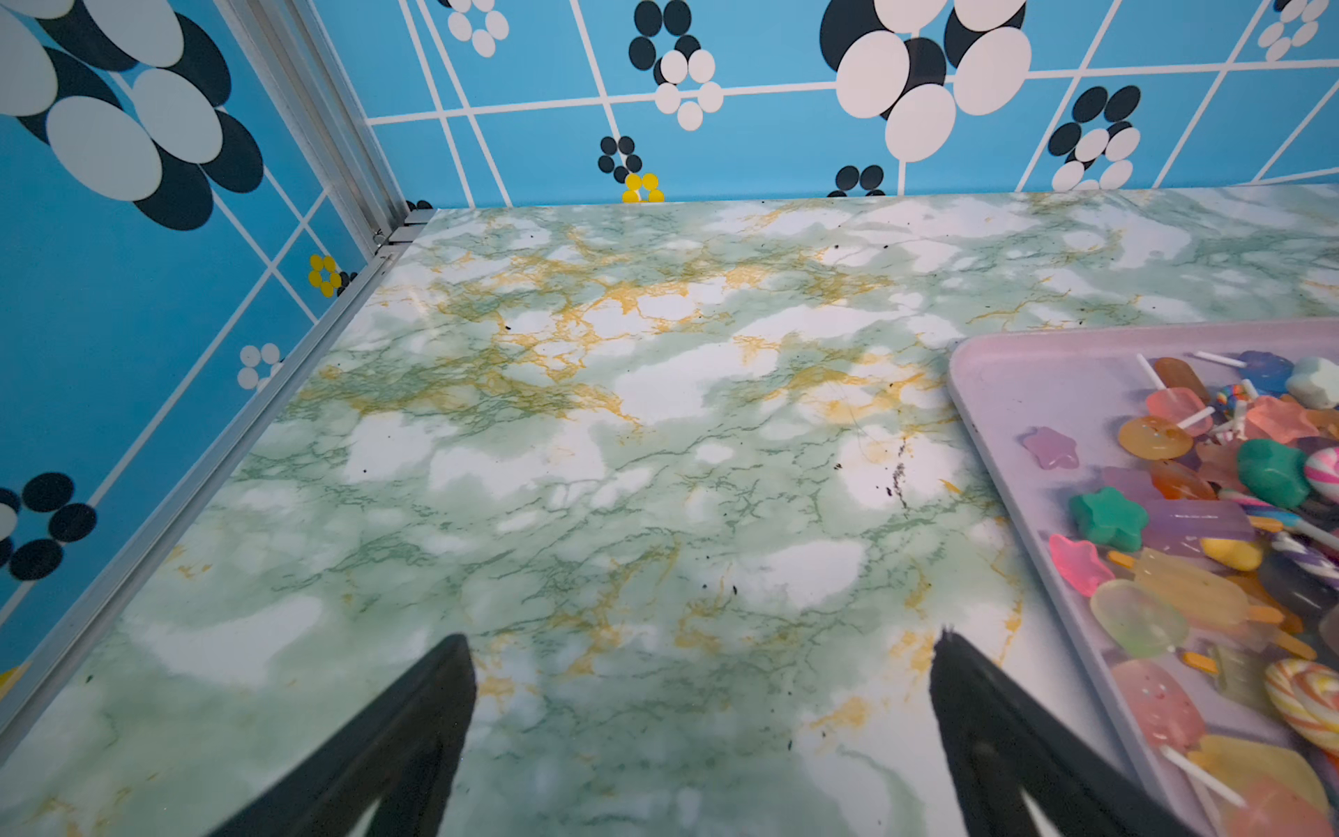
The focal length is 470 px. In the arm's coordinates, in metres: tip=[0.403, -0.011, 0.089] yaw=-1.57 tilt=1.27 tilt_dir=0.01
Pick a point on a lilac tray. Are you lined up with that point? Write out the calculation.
Lilac tray: at (1067, 381)
Where the gripper would land, going straight down: (700, 748)
Gap right in the picture ≈ 0.193 m
Gap up in the picture ≈ 0.145 m
Picture right, in the arm's axes = (cos(yaw), sin(yaw)) = (cos(-1.57), sin(-1.57)) = (0.001, -1.000)
Picture up, in the arm's axes = (-sin(yaw), cos(yaw)) = (1.000, 0.001)
Move = gap right * picture right + gap up * picture up = 0.193 * (0.001, -1.000) + 0.145 * (1.000, 0.001) = (0.145, -0.193) m
Target = tip + move = (0.403, -0.011) + (0.145, -0.193) = (0.548, -0.204) m
Length of the move = sqrt(0.145^2 + (-0.193)^2) = 0.241 m
Lined up (within 0.02 m)? 0.241 >= 0.02, so no
